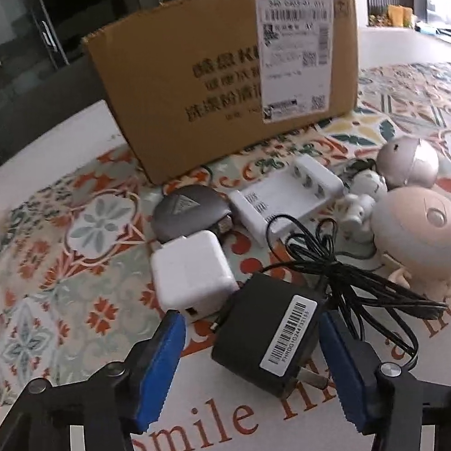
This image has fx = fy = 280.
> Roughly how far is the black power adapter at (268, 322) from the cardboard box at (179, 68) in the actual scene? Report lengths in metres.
0.190m.
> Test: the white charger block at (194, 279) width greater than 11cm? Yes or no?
No.
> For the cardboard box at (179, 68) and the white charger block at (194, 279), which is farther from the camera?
The cardboard box.
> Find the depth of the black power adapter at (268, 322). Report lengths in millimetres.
129mm.
